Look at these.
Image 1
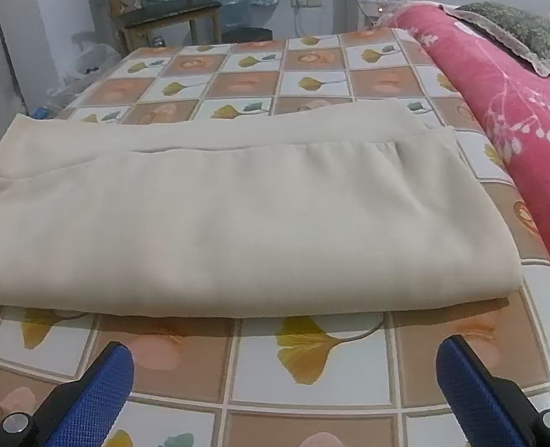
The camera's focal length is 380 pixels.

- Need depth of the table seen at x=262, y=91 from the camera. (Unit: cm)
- Approximately 48.6 cm.
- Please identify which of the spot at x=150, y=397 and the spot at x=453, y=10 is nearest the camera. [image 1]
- The spot at x=150, y=397.
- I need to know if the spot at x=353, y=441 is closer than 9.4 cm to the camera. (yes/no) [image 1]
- No.
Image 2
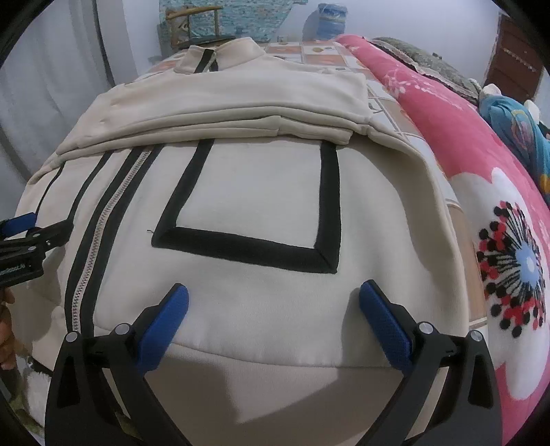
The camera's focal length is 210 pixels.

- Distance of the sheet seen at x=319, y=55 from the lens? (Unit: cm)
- Approximately 38.2 cm.
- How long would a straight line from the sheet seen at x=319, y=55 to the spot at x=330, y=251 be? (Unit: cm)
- Approximately 51.6 cm.
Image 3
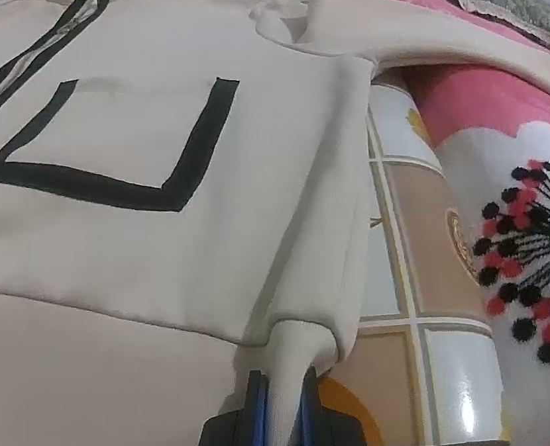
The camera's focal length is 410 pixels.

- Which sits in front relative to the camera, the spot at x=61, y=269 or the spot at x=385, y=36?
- The spot at x=61, y=269.
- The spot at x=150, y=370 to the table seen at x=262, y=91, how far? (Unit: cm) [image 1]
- Approximately 38.9 cm.
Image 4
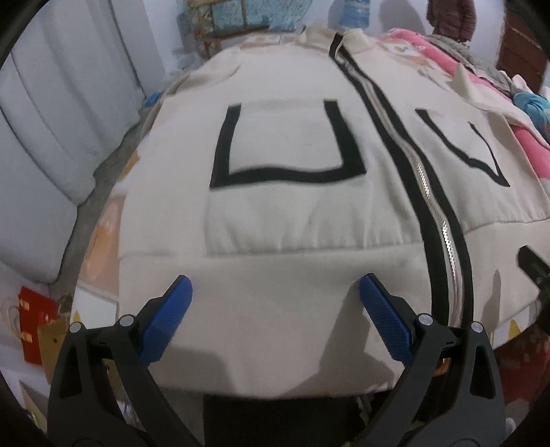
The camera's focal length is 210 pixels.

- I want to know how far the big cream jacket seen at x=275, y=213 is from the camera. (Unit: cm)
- Approximately 14.6 cm.
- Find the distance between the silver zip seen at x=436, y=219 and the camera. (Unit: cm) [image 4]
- Approximately 13.1 cm.
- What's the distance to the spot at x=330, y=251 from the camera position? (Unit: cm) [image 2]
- Approximately 12.1 cm.
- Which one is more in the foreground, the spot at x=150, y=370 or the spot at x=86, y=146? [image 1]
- The spot at x=150, y=370.
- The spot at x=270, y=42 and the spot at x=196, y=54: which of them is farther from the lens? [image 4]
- The spot at x=196, y=54.
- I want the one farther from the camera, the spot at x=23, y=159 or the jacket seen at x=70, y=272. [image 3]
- The spot at x=23, y=159.
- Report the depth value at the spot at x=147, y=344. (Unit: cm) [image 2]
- Approximately 6.1 cm.
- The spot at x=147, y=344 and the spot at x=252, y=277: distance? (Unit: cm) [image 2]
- Approximately 6.5 cm.
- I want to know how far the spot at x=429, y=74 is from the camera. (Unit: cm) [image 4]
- Approximately 27.5 cm.
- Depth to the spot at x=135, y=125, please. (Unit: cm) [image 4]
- Approximately 118.3 cm.
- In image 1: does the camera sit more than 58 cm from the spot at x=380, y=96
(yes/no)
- No.
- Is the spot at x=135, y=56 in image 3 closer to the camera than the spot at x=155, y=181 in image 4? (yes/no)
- No.
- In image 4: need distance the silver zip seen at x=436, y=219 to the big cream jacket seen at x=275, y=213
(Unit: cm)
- Approximately 12.8 cm.
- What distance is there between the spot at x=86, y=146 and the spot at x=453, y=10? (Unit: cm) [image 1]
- Approximately 75.2 cm.
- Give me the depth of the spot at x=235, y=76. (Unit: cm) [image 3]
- Approximately 24.9 cm.
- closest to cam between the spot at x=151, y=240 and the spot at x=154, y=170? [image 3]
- The spot at x=151, y=240.
